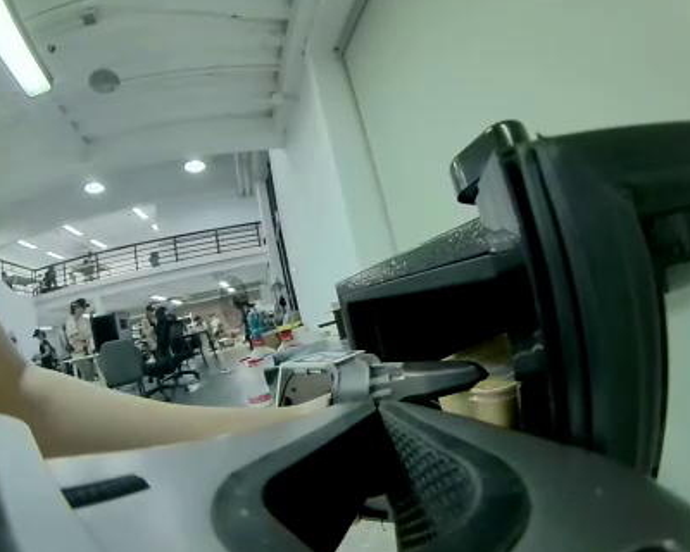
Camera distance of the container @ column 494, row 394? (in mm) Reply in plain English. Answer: From where the picture was taken, the container @ column 494, row 394 is about 186 millimetres away.
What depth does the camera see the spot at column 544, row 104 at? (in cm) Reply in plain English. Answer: The camera sees the spot at column 544, row 104 at a depth of 49 centimetres.
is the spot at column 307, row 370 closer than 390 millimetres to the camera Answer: yes
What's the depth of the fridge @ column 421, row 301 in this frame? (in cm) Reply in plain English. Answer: The depth of the fridge @ column 421, row 301 is 42 centimetres.
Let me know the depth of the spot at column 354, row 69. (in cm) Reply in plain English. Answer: The spot at column 354, row 69 appears at a camera distance of 136 centimetres.
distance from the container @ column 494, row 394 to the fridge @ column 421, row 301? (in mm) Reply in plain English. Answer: The 3D distance between the container @ column 494, row 394 and the fridge @ column 421, row 301 comes to 243 millimetres.
